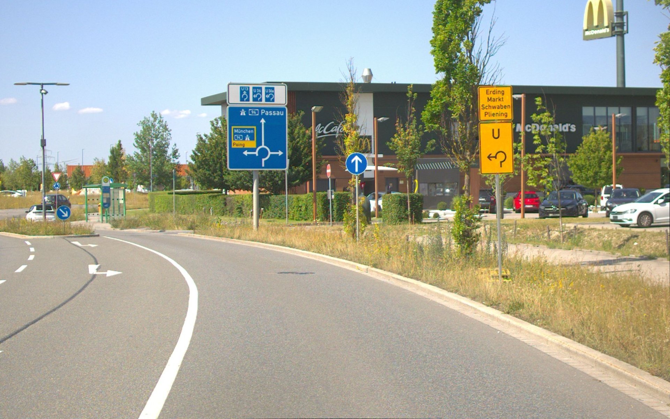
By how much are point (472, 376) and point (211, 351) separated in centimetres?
282

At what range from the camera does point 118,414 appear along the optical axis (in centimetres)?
831

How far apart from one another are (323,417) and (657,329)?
16.8 ft

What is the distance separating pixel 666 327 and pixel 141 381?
5384 mm

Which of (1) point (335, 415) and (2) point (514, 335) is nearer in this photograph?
(1) point (335, 415)

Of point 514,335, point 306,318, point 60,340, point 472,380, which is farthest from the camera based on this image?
point 306,318

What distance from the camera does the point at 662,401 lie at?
907 cm

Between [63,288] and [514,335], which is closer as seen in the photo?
[514,335]

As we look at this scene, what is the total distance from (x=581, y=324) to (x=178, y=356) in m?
4.45

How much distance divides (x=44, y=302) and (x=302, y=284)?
17.2 ft

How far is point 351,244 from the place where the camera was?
3064cm

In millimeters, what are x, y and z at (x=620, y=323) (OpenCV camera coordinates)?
(3107, 1272, 12924)

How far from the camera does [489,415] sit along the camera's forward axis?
8.44 metres

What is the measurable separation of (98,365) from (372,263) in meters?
16.0

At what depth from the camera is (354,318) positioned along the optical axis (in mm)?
15260

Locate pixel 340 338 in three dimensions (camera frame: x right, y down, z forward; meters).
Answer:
(0.08, 1.44, 13.08)

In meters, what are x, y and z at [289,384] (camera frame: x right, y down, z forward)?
(-0.35, 1.45, 9.73)

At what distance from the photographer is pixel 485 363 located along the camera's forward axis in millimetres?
11099

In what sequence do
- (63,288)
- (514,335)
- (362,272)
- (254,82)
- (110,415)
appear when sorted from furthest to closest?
1. (254,82)
2. (362,272)
3. (63,288)
4. (514,335)
5. (110,415)

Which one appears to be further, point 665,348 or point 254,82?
point 254,82

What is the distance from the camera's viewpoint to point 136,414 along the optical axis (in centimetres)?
833

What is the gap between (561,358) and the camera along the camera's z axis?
11577mm

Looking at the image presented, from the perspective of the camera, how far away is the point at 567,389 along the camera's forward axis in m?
9.60
